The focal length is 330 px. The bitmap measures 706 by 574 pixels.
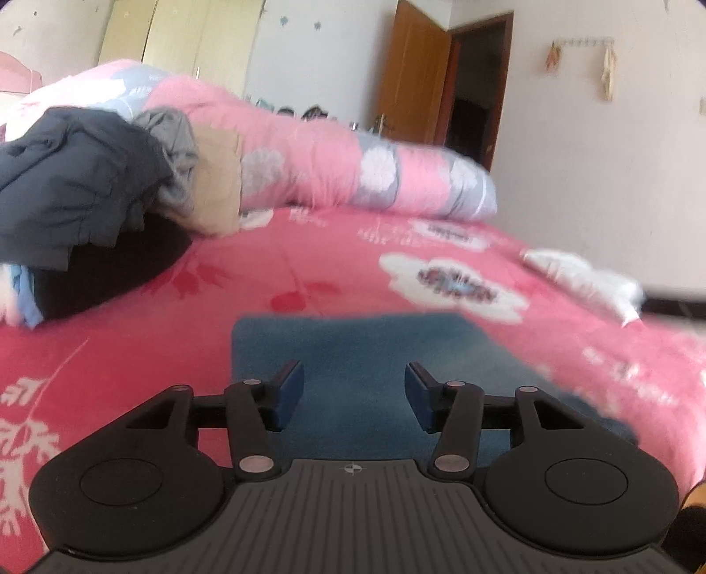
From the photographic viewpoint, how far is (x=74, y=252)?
0.250 m

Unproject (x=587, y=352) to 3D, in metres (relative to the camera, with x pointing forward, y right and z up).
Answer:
(0.374, 0.332, -0.084)

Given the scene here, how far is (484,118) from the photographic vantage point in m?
2.441

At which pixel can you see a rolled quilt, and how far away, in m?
[353,168], 0.792 m

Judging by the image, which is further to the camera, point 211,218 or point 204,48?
point 204,48

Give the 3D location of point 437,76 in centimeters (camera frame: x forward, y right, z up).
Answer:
(249.0, 78.0, 200.7)

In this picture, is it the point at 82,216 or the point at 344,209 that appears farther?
the point at 344,209

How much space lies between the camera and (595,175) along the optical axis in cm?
132.4

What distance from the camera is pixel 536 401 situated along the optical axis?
0.261ft

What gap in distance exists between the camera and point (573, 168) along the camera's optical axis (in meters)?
1.451

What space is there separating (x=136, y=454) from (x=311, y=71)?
2.999 metres

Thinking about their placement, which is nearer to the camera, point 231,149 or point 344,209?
point 231,149

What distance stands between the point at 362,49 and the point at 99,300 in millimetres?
3025

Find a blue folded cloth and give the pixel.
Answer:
[353, 353]

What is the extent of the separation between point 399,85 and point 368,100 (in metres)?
0.376

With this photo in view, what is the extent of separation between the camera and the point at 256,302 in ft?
1.264

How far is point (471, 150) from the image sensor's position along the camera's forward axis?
2644 mm

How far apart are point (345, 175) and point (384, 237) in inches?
7.97

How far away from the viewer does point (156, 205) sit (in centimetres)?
42.5
